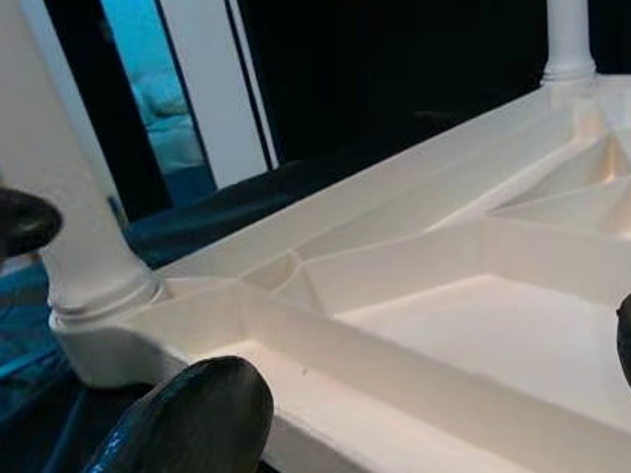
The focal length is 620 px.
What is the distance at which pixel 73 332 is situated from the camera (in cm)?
28.4

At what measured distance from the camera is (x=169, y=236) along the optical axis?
49.4 centimetres

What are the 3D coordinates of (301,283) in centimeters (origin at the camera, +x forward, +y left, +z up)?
(29.2, 0.6, -2.2)

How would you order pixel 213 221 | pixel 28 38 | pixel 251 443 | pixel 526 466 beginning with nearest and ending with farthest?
pixel 251 443 < pixel 526 466 < pixel 28 38 < pixel 213 221

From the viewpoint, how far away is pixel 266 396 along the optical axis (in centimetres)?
10.3

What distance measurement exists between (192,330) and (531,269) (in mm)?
161

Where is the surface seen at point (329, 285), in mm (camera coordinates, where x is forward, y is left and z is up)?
(298, -7, -24)

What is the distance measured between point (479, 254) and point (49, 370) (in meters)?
0.23

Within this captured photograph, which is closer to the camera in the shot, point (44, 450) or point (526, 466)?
point (526, 466)

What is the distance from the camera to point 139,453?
0.07 m

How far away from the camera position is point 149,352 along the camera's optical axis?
272 millimetres

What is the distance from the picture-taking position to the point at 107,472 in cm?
6.8

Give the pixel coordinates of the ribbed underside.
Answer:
[535, 312]

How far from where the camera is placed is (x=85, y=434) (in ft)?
0.87

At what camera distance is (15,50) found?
252 mm

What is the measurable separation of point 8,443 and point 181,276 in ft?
0.33

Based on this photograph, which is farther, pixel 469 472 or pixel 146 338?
pixel 146 338

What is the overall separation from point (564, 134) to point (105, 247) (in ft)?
1.17
